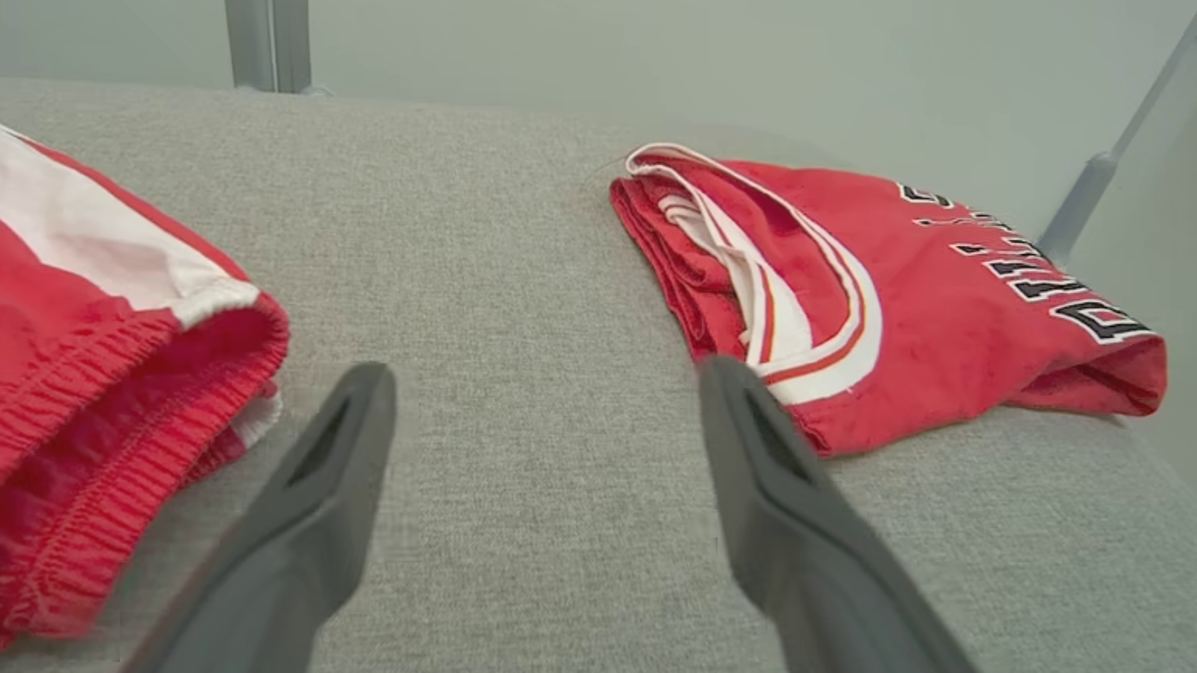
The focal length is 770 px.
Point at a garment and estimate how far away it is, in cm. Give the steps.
Location: (902, 315)
Endpoints: (660, 286), (1164, 363)
Apparent span = √((1164 - 660)² + (363 - 286)²) = 510 px
Physical span ≈ 19.9 cm
Distance = focal length · physical span / apparent span = 770 · 19.9 / 510 = 30.0 cm
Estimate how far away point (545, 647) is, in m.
0.193
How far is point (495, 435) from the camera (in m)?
0.241
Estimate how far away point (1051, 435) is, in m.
0.285
